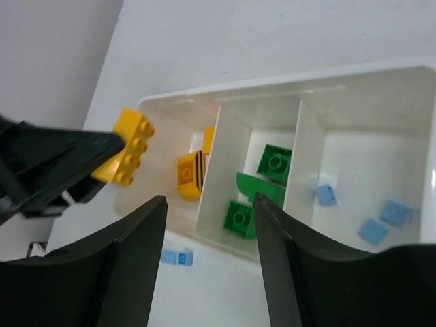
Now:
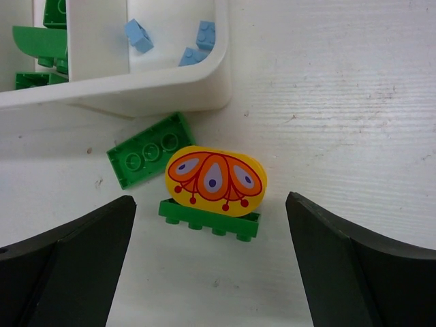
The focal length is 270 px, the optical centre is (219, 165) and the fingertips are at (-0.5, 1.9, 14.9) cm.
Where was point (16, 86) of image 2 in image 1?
[227, 211]
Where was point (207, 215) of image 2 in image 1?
out of view
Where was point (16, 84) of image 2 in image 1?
[228, 208]
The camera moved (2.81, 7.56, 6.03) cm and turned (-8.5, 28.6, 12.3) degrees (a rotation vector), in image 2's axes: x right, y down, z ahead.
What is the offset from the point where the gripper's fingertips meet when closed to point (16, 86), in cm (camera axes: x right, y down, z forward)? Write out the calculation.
Match in image 1: (227, 211)
Lens distortion: small
With the camera's turn undone = (227, 211) rotated by (8.5, -28.6, -12.3) degrees = (91, 185)
Parallax in y = 185 − 86 = 99 px
Pixels from centre = 185 − 165 = 20 px
Depth = (focal length × move down − pixels from centre × move ahead) / parallax = (270 × 7.56 − 20 × 6.03) / 99 = (2041.2 − 120.6) / 99 = 1920.6 / 99 = 19.4 cm
Right of the camera ≈ -14.8 cm
Down from the camera ≈ -5.7 cm
Offset = (right, down, depth) − fingertips = (-14.8, -5.7, 19.4) − (-0.5, 1.9, 14.9) = (-14.3, -7.6, 4.5) cm
Between the fingers? no
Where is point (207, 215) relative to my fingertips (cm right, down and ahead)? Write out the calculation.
Match in image 1: out of view, so can't triangulate
Depth ≈ 16.5 cm
Right of the camera = (x − centre x) × depth / focal length = (207 − 219) × 16.5 / 270 = -0.7 cm
Down from the camera = (y − centre y) × depth / focal length = (215 − 165) × 16.5 / 270 = 3.1 cm
Offset = (right, down, depth) − fingertips = (-0.7, 3.1, 16.5) − (-0.5, 1.9, 14.9) = (-0.2, 1.2, 1.6) cm
Between the fingers? no
